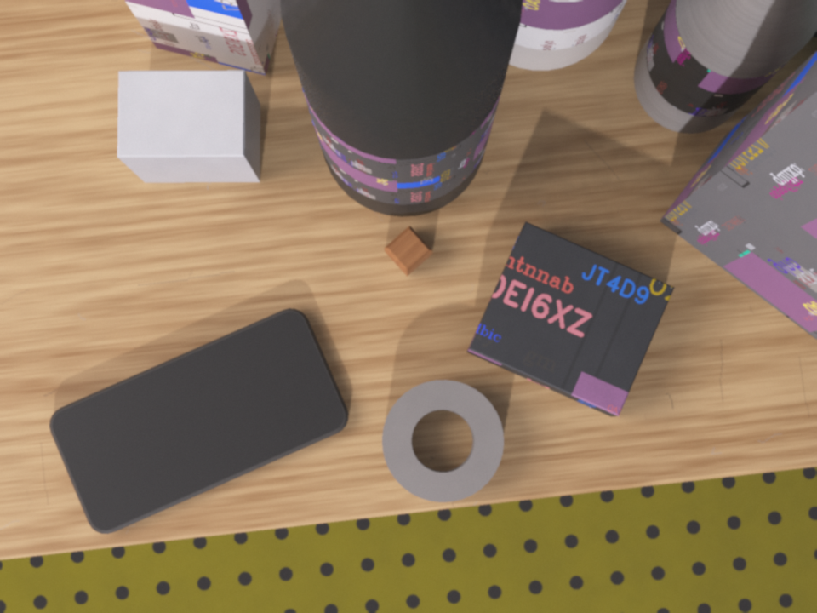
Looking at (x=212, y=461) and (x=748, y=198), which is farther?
(x=212, y=461)

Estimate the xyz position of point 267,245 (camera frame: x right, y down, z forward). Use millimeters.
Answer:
(-74, -32, 722)

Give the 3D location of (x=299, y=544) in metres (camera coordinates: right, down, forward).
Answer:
(-0.123, 0.268, 1.543)

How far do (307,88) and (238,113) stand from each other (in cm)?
13.7

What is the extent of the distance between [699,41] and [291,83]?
0.23 metres

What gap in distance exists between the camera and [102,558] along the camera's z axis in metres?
1.54

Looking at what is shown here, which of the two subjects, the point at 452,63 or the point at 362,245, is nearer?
the point at 452,63

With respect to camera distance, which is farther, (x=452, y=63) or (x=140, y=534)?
(x=140, y=534)

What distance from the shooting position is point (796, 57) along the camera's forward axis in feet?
2.40

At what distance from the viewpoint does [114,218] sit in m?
0.72

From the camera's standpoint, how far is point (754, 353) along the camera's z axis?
71.7 cm

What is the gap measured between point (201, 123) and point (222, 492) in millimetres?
192

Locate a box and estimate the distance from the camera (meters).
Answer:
[189, 126], 0.656 meters

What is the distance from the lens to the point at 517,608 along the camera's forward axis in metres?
1.54

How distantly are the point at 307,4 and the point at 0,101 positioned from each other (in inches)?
12.29

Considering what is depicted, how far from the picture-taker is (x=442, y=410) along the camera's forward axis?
714mm

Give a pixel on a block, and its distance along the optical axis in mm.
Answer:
(408, 250), 704 mm

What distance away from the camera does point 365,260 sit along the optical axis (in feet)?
2.37

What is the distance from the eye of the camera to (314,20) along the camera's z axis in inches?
18.66
